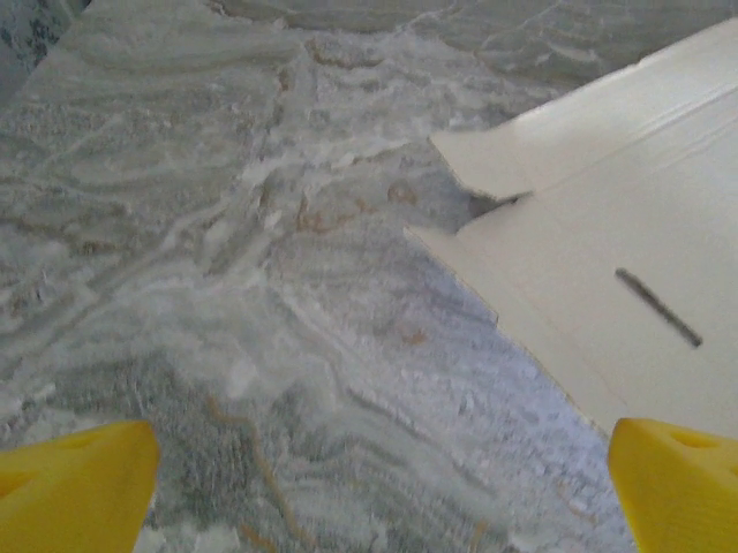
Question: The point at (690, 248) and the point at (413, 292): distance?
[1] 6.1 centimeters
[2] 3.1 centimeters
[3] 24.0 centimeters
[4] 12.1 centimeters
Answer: 4

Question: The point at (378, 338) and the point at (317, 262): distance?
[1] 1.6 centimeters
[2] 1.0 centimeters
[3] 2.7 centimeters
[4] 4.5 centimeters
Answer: 4

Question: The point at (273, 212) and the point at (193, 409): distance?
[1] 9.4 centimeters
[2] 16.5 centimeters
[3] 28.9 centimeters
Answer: 1

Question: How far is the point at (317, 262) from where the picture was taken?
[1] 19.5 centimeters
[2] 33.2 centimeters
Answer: 1

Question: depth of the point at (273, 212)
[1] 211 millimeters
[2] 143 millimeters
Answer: 1

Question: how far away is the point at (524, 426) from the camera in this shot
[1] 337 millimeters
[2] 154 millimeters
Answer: 2

